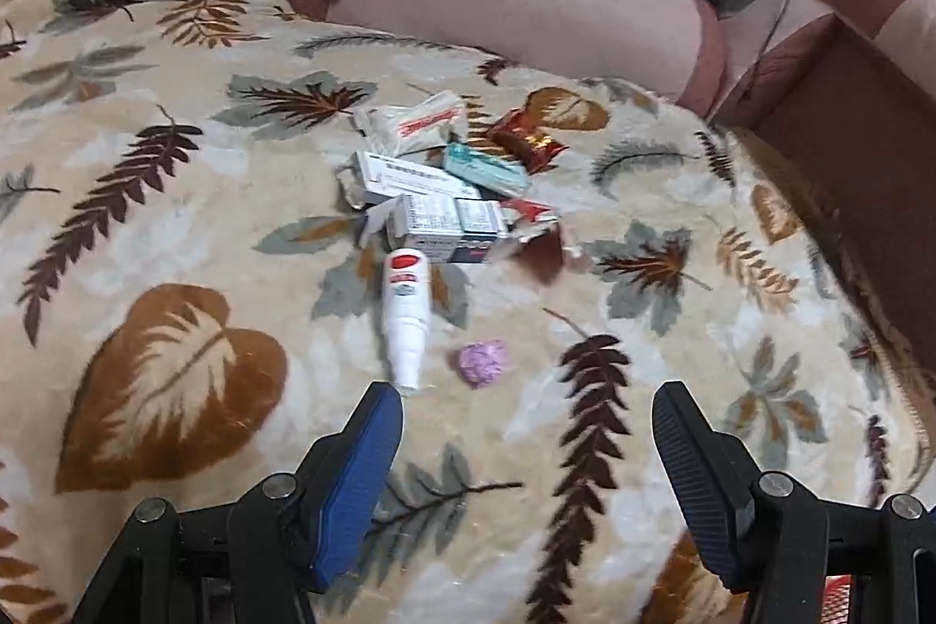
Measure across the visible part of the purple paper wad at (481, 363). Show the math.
Real span: about 3.0 cm
Endpoints: (457, 366), (507, 361)
Span in the image = sqrt((507 - 457)^2 + (366 - 361)^2) = 50 px
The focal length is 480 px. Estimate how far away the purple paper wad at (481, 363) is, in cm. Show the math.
Distance = focal length * real span / span in the image = 480 * 3.0 / 50 = 28.8 cm
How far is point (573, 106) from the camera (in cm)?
62.3
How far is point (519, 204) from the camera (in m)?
0.407
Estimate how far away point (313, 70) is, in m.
0.442
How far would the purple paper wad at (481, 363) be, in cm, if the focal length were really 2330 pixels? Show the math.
Distance = focal length * real span / span in the image = 2330 * 3.0 / 50 = 139.8 cm
